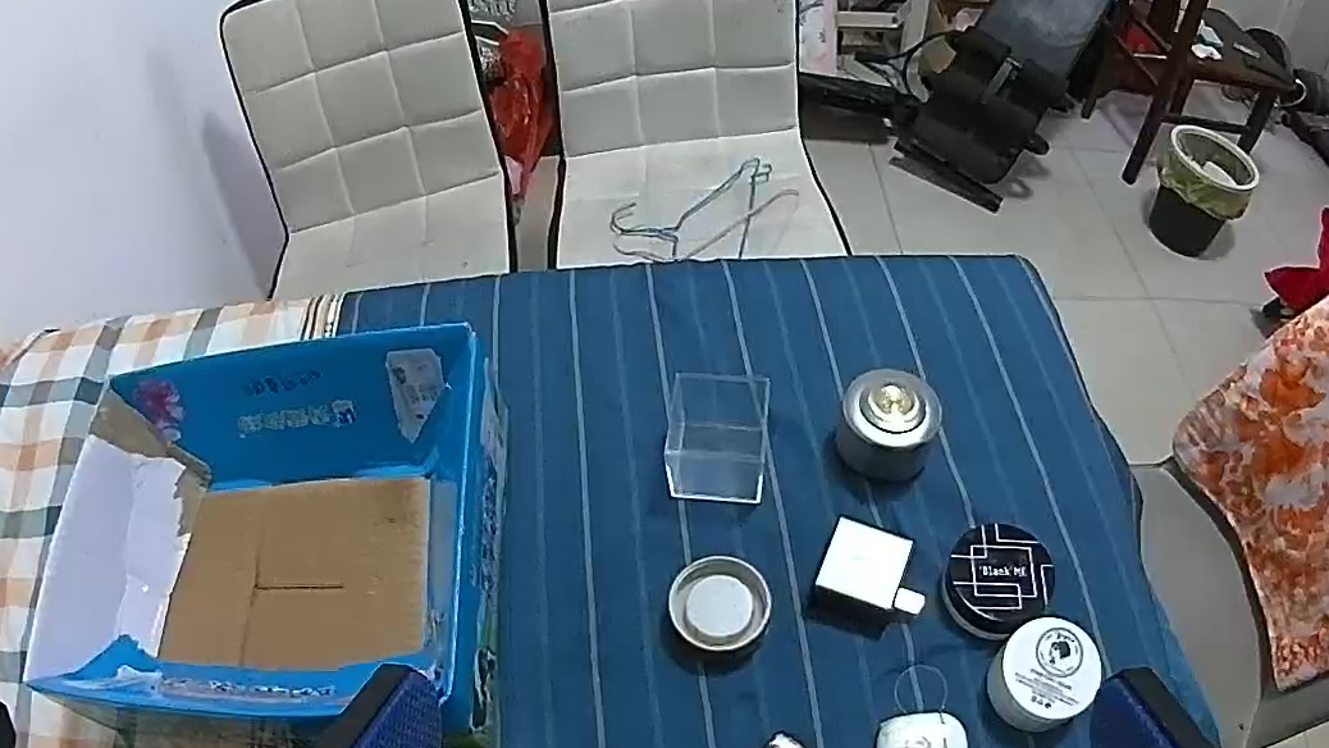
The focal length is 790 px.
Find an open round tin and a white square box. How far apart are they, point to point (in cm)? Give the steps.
Open round tin: at (718, 602), depth: about 49.2 cm
White square box: at (861, 575), depth: about 49.8 cm
Gap across the image: about 9.2 cm
Depth gap = 49.8 - 49.2 = 0.6 cm
Straight-line distance = sqrt(gap across the image^2 + depth gap^2) = sqrt(9.2^2 + 0.6^2) = 9.2 cm
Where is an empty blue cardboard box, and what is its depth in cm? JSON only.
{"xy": [471, 460], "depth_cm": 44.2}
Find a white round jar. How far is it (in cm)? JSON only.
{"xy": [1047, 669], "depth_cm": 45.4}
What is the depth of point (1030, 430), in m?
0.590
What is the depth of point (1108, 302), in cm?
168.9
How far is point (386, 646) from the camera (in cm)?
47.8
